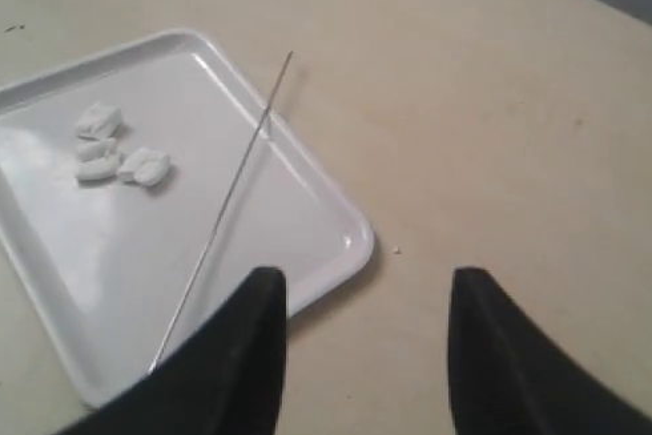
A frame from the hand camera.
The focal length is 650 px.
The off-center distance of the tray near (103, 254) from the gripper centerline is 16.3 centimeters to the left.
Measured from the camera, the tray is 40.5 centimeters away.
